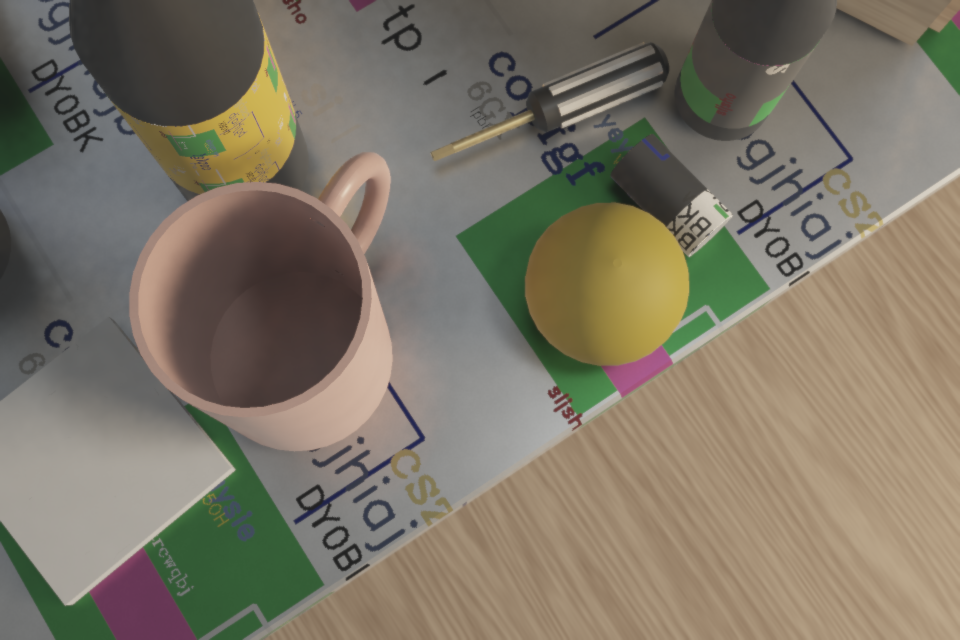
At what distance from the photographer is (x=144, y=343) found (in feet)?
1.208

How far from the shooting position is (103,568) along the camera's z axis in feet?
1.489

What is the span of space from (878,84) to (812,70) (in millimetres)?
31

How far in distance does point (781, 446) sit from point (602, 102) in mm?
975

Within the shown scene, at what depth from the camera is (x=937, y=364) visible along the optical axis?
4.612ft

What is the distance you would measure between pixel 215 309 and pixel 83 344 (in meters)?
0.059

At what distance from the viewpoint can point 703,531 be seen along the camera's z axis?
135.7 cm

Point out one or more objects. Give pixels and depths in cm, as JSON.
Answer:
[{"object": "tile", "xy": [98, 461], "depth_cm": 46.3}, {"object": "mug", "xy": [269, 307], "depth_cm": 48.3}]

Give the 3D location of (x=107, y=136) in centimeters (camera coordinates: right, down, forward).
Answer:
(-16.8, -8.3, 50.3)

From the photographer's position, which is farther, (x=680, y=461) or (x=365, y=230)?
(x=680, y=461)

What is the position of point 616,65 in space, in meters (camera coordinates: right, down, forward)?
(0.060, -0.112, 0.492)

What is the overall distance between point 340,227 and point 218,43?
71 millimetres

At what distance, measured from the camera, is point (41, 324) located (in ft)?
1.589

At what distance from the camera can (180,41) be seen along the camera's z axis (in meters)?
0.343

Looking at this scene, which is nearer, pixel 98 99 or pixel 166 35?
pixel 166 35

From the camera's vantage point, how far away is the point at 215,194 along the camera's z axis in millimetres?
379

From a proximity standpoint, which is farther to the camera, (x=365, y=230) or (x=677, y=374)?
(x=677, y=374)

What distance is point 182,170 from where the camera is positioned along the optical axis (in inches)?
16.86
